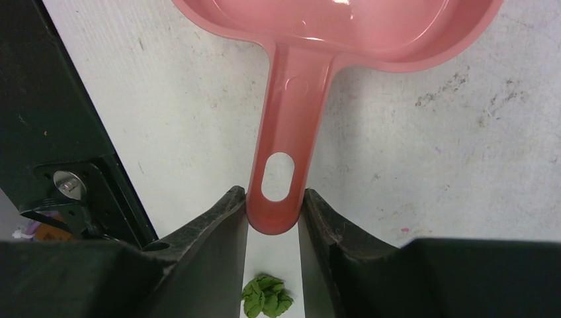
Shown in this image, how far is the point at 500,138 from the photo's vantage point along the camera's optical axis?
17.1cm

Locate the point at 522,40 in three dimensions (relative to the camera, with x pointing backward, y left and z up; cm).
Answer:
(-14.5, -12.5, 6.0)

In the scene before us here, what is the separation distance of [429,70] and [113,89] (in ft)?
0.67

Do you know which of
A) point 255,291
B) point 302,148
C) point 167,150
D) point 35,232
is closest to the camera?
point 302,148

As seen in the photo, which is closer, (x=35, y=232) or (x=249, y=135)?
(x=249, y=135)

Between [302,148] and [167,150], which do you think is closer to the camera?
[302,148]

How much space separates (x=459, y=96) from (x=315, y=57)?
3.89 inches

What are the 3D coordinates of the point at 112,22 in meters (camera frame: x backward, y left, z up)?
(-0.177, 0.103, 0.085)

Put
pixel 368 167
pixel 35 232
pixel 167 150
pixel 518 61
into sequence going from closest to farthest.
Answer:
pixel 518 61
pixel 368 167
pixel 167 150
pixel 35 232

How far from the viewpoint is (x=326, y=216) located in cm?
10.0

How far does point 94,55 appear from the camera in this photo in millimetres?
189

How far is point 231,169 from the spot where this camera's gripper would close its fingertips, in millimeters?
75

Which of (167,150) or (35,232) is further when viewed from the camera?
(35,232)

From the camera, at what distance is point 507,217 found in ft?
0.64

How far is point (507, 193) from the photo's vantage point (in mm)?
188

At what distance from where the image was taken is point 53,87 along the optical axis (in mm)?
207

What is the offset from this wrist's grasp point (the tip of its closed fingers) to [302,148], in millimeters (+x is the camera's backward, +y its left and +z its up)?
(21, -14, 23)

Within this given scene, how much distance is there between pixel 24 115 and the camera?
0.731 feet

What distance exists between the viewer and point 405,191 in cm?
20.0

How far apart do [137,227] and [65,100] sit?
0.12m

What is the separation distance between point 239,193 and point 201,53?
0.10 metres

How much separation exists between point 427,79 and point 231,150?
133 millimetres

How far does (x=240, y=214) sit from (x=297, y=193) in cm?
2.7

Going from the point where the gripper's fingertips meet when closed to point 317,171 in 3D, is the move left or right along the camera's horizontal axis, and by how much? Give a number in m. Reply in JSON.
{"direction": "right", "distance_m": 0.031}

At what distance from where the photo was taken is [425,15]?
131mm

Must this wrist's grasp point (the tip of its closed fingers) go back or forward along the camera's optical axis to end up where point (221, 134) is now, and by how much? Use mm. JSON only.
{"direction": "forward", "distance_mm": 53}

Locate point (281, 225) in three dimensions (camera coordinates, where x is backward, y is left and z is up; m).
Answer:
(-0.130, -0.001, -0.030)
